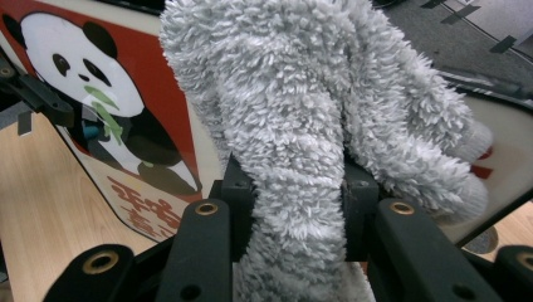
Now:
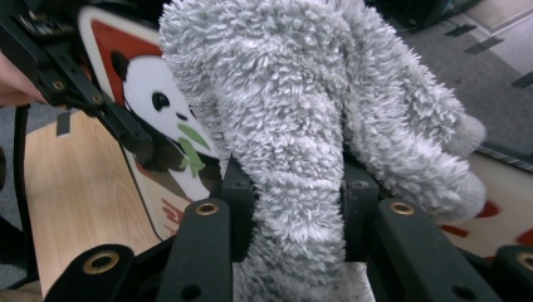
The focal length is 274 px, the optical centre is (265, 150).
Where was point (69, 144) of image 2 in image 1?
[31, 141]
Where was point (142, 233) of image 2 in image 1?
[107, 220]
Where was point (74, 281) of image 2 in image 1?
on the gripper
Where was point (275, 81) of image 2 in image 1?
moved
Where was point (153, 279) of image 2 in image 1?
on the gripper
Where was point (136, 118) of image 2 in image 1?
[52, 90]
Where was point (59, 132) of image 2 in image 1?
[21, 131]
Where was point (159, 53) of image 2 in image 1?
[41, 12]
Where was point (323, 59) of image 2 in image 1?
moved
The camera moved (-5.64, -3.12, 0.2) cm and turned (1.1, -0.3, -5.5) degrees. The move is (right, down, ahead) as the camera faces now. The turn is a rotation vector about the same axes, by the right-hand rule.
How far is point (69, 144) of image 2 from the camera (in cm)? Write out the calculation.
In image 1: (31, 141)
Lens distortion: small
Corrected for the turn = (31, 141) rotated by (-1.1, 0.3, 5.5) degrees = (35, 124)
Disparity in x = 35 - 69 = -34 px
Pixels from centre = 35 - 265 = -230 px
Depth = (focal length * move right - pixels from centre * move ahead) / disparity = (274 * (-5.64) - (-230) * 0.2) / (-34) = (-1545.36 - (-46)) / (-34) = -1499.36 / (-34) = 44.1 cm
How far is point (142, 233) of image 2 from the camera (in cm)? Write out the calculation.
In image 1: (107, 220)
Lens distortion: small
Corrected for the turn = (107, 220) rotated by (-1.1, 0.3, 5.5) degrees = (102, 210)
Disparity in x = 102 - 142 = -40 px
Pixels from centre = 102 - 265 = -163 px
Depth = (focal length * move right - pixels from centre * move ahead) / disparity = (274 * (-5.64) - (-163) * 0.2) / (-40) = (-1545.36 - (-32.6)) / (-40) = -1512.76 / (-40) = 37.8 cm
